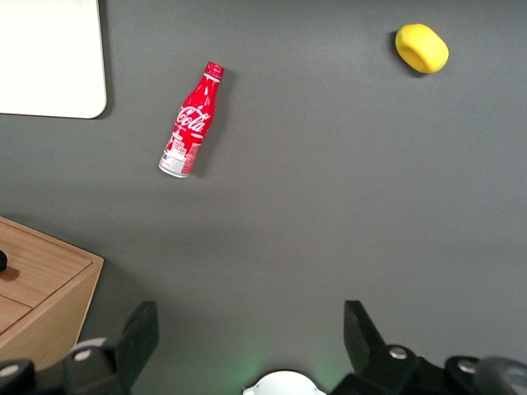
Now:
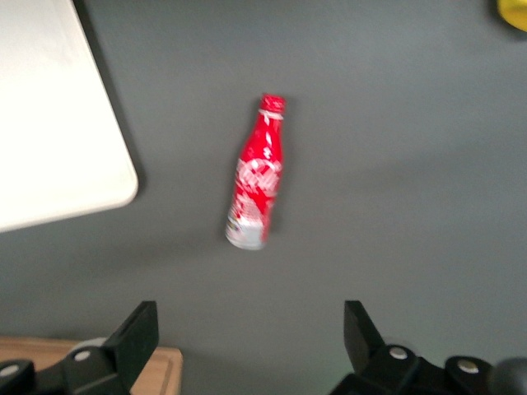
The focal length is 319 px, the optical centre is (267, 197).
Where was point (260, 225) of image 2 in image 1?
[183, 158]
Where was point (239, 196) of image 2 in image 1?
[173, 132]
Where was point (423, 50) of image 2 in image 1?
[339, 64]
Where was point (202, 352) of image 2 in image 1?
[122, 266]
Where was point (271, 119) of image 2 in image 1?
[210, 81]
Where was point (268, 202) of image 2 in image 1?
[193, 142]
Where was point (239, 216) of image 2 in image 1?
[169, 148]
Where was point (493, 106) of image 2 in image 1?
[388, 122]
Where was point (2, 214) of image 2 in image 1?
[0, 102]
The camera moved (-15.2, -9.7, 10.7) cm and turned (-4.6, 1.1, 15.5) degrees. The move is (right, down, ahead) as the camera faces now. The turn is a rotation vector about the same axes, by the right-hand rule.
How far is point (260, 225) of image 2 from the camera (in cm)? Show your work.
Same point in image 1: (183, 158)
Lens distortion: small
With the camera's turn undone = (183, 158) rotated by (4.6, -1.1, -15.5) degrees = (165, 157)
Parallax in x = 165 - 260 = -95 px
Pixels from centre = 165 - 267 = -102 px
Depth = (focal length · move right - pixels from centre · move ahead) / parallax = (319 · (-15.2) - (-102) · 10.7) / (-95) = (-4848.8 - (-1091.4)) / (-95) = -3757.4 / (-95) = 39.6 cm
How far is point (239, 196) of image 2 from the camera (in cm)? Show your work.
Same point in image 1: (173, 132)
Lens distortion: small
With the camera's turn undone = (173, 132) rotated by (4.6, -1.1, -15.5) degrees = (147, 134)
Parallax in x = 147 - 239 = -92 px
Pixels from centre = 147 - 267 = -120 px
Depth = (focal length · move right - pixels from centre · move ahead) / parallax = (319 · (-15.2) - (-120) · 10.7) / (-92) = (-4848.8 - (-1284)) / (-92) = -3564.8 / (-92) = 38.7 cm
